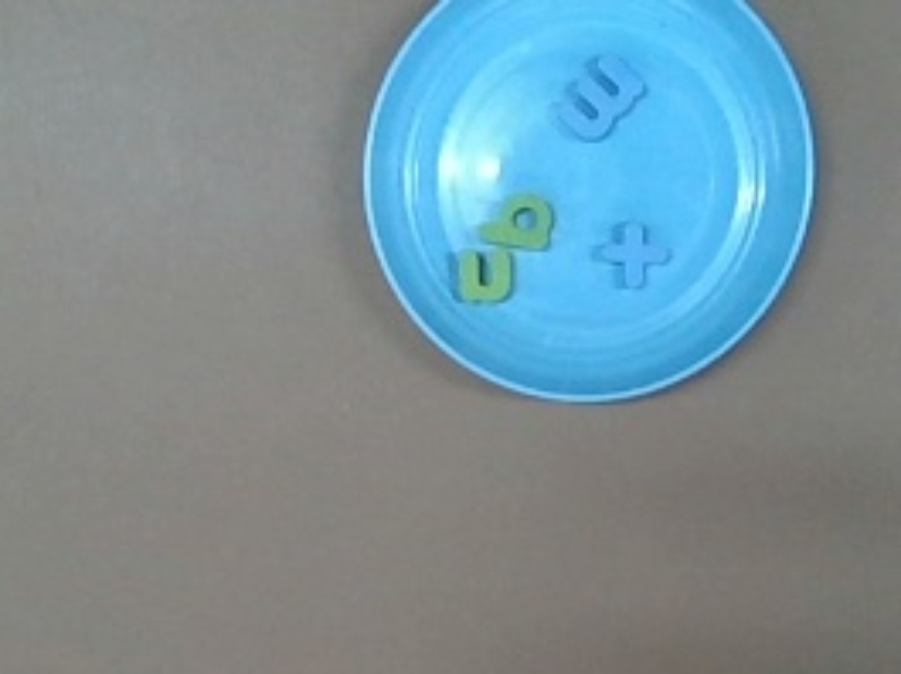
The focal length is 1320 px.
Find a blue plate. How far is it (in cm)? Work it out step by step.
Pixel: (593, 148)
Opposite edges: (428, 333), (750, 11)
Apparent span = sqrt((750 - 428)**2 + (333 - 11)**2) = 455 px
Real span ~ 19.9 cm
Depth = focal length * real span / apparent span = 1320 * 19.9 / 455 = 57.7 cm
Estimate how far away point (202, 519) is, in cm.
64.2
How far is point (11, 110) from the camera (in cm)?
61.1
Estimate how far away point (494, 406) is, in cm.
62.8
